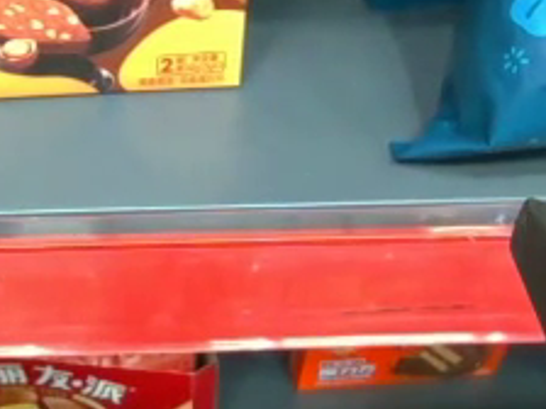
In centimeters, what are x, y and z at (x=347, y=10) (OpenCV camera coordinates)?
(2.9, -7.9, 34.0)

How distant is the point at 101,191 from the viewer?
0.255 m

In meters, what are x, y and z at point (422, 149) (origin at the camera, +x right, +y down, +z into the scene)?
(0.047, -0.017, 0.270)

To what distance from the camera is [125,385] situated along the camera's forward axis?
22.07 inches

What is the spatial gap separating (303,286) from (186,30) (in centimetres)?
9.6

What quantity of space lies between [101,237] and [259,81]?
0.091 metres

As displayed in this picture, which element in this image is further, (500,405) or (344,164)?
(500,405)

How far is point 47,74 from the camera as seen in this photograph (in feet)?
0.913

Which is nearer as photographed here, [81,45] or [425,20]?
[81,45]

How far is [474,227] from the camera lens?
26.9cm

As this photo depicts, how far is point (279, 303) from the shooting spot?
26.3cm

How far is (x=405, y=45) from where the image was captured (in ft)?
1.069

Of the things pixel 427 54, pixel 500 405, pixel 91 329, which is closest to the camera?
pixel 91 329

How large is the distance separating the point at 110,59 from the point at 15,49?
0.109 feet

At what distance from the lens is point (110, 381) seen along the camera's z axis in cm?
55.7

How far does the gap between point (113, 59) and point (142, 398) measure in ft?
1.144

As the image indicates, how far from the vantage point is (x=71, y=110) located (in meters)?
0.281

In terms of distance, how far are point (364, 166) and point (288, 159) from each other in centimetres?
2.5

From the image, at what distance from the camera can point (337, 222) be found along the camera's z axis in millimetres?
263

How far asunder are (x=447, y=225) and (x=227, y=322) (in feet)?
0.254

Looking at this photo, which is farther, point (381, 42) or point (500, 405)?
point (500, 405)

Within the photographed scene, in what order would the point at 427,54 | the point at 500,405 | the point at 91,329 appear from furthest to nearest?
the point at 500,405 > the point at 427,54 > the point at 91,329

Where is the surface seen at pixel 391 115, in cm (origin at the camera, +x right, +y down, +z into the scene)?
(4.1, -3.1, 29.5)
